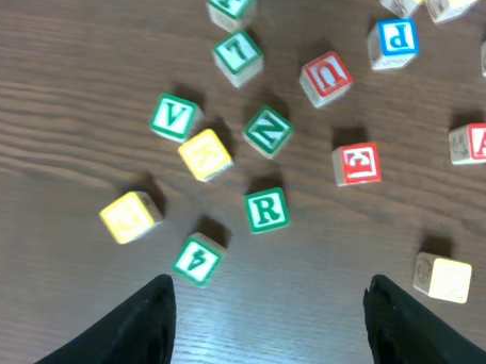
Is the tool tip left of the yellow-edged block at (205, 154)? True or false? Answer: false
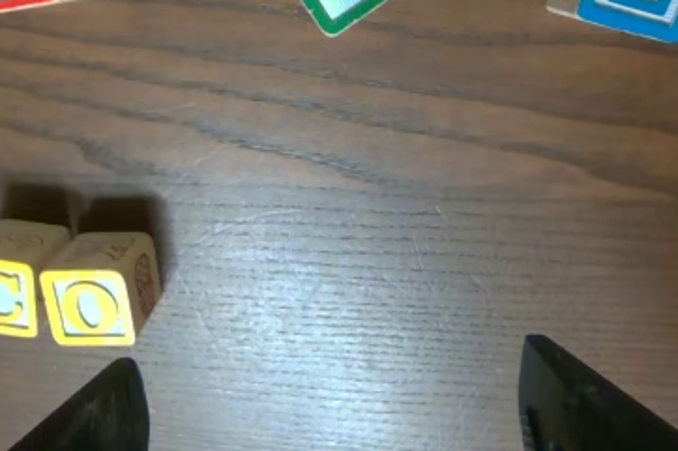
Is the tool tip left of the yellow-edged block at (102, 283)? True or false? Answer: false
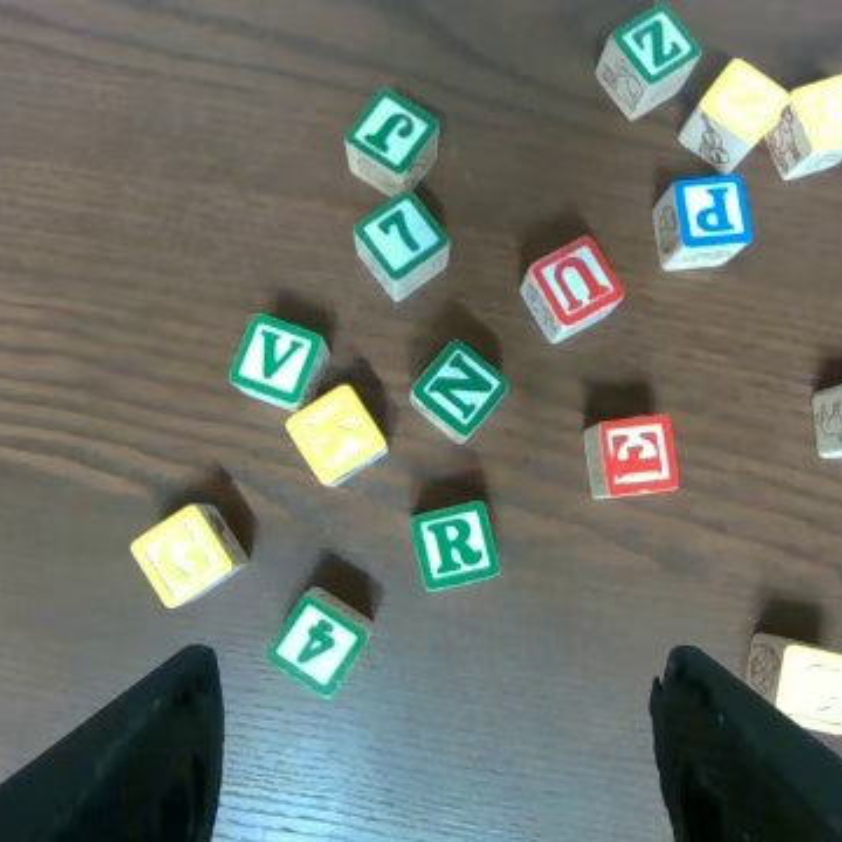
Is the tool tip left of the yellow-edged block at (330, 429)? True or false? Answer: false
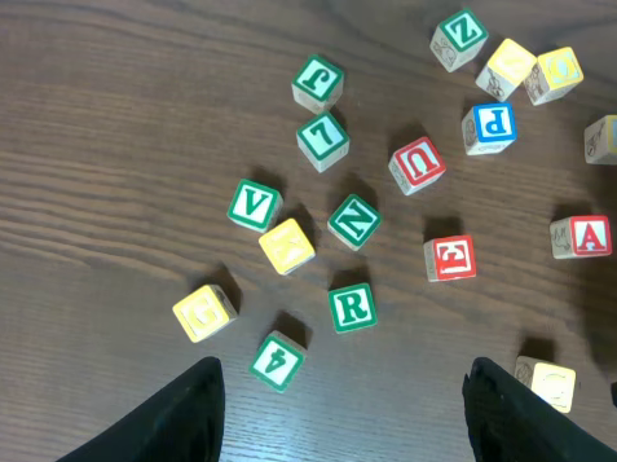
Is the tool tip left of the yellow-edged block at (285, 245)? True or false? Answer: false
